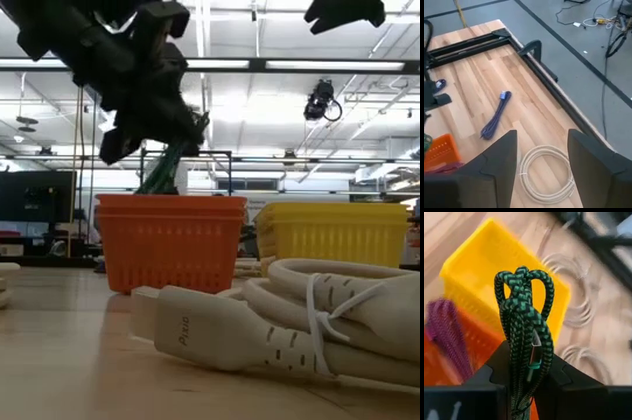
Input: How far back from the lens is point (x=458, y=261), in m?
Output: 0.197 m.
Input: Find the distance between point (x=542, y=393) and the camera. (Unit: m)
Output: 0.077 m.
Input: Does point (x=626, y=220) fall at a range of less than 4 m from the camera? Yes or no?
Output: Yes.
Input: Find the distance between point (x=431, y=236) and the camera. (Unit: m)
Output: 0.252 m.
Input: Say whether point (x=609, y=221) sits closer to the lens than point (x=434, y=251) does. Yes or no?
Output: No.
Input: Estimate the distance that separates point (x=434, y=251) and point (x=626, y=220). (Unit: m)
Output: 3.696 m.
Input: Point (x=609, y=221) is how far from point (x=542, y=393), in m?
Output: 3.864 m.
